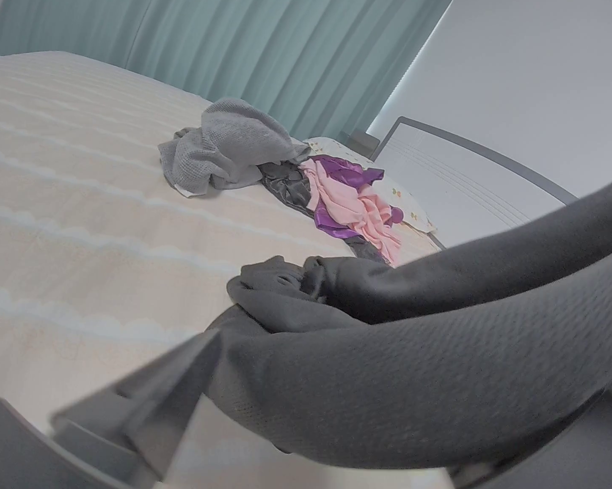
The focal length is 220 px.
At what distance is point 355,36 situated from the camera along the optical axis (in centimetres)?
103.9

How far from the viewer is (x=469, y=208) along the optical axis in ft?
2.357

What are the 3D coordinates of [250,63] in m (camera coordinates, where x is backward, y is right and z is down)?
(-1.049, -0.339, -1.097)

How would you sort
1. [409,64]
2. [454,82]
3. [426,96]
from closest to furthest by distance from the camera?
[454,82] → [426,96] → [409,64]

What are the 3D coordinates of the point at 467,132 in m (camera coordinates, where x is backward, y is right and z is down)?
(-0.775, 0.733, -0.491)

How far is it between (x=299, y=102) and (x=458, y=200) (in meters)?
1.136

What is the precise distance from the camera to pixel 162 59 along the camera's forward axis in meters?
0.893

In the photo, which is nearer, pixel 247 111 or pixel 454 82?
pixel 247 111

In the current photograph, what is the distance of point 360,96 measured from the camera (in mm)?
1343

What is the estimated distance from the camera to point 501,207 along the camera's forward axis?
605 millimetres

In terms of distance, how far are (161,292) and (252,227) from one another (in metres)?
0.151

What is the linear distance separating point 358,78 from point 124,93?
142.0cm

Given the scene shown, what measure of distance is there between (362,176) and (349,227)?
10.7 centimetres

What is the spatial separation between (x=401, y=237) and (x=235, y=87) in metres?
1.299

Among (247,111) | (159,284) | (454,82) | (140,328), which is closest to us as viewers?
(140,328)

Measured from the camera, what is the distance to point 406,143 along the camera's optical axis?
3.554 feet

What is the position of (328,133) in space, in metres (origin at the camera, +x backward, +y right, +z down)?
(-1.517, 0.170, -0.831)

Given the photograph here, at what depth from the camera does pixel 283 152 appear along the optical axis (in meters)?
0.370

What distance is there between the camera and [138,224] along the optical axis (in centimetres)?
17.8

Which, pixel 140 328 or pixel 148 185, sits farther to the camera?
pixel 148 185

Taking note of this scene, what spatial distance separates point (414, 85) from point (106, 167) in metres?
1.651

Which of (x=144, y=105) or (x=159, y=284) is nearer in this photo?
(x=159, y=284)

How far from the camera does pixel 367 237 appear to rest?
411 millimetres
